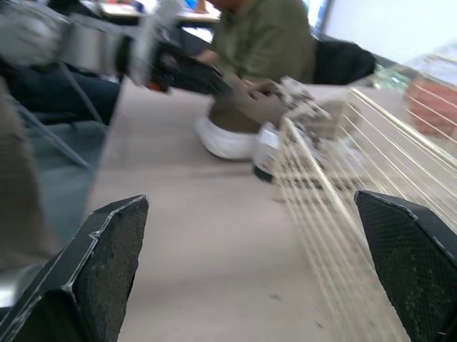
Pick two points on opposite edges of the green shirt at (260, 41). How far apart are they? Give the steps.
True span ~ 33.2 cm
Edge pixels: (213, 41), (313, 41)
Span in the image = 313 - 213 = 100 px
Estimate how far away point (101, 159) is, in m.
0.36
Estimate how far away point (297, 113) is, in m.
0.29
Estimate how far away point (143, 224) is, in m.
0.10
